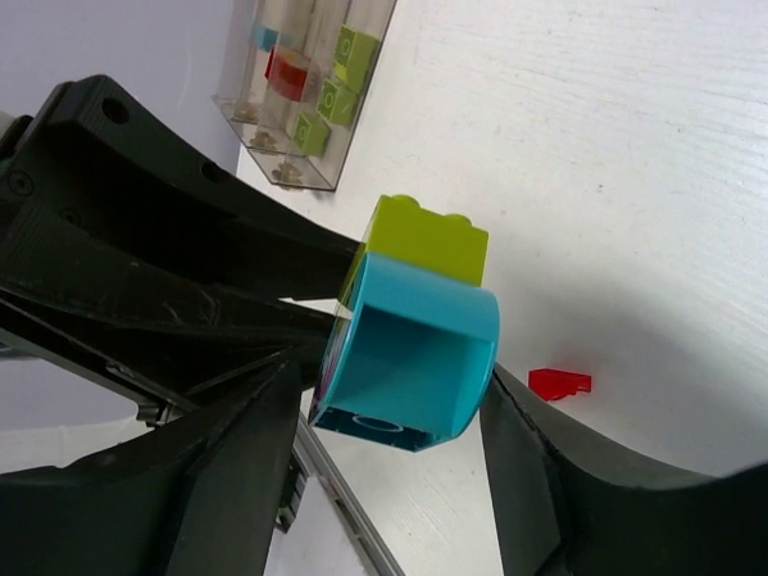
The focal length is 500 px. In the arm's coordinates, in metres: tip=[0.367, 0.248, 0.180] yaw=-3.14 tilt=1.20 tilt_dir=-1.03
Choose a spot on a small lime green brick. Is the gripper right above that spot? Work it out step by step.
Small lime green brick: pixel (354, 51)
Spot straight below the gripper: (658, 359)
Offset right in the picture ≈ -0.244 m
Offset up in the picture ≈ 0.254 m
Picture right, in the arm's axes = (cos(yaw), sin(yaw)) = (cos(-3.14), sin(-3.14)) = (-1.000, -0.002)
Picture up, in the arm's axes = (-sin(yaw), cos(yaw)) = (0.002, -1.000)
Move = offset right × picture right + offset up × picture up = -0.244 × (-1.000, -0.002) + 0.254 × (0.002, -1.000) = (0.245, -0.254) m
New position = tip + move = (0.367, 0.248) + (0.245, -0.254) = (0.612, -0.006) m
Distance to move = √(0.245² + (-0.254)²) = 0.353 m
Lined up (within 0.02 m)? 0.353 ≥ 0.02, so no
